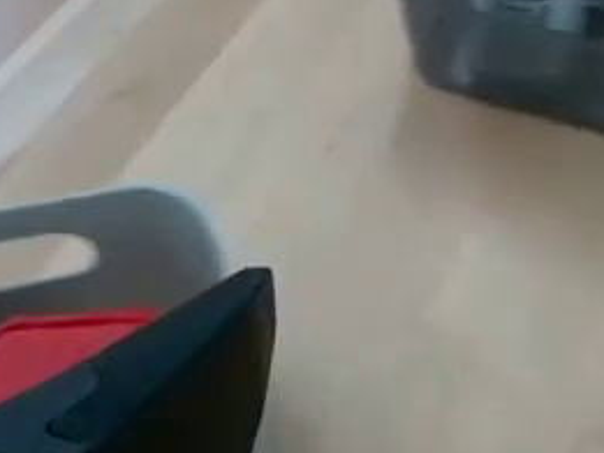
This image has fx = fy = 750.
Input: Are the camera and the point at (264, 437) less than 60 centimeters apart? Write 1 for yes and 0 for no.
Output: 1
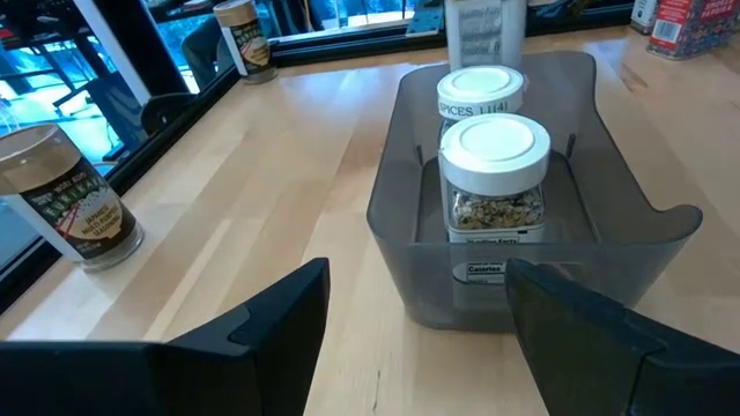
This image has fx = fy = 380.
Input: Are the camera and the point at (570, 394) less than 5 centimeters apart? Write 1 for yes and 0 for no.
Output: 0
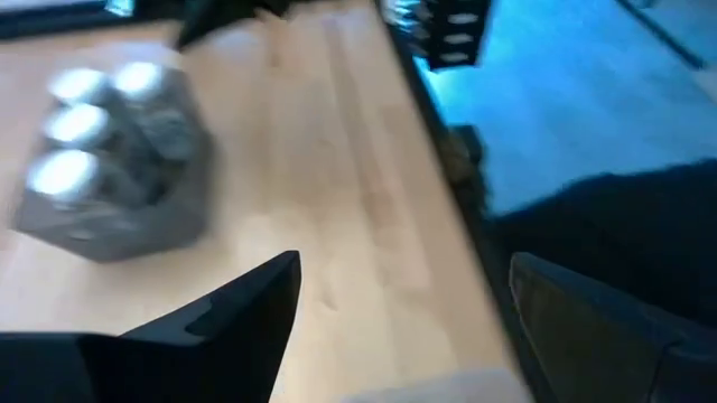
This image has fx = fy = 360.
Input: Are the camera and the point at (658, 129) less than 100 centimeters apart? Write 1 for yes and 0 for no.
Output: 0
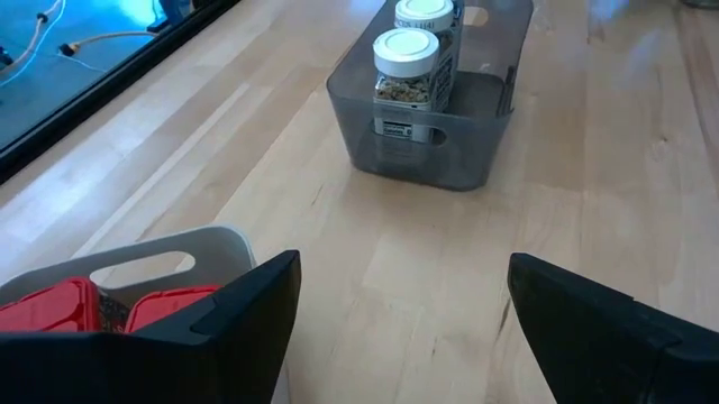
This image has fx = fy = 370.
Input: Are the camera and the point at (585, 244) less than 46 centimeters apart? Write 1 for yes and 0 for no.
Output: 1
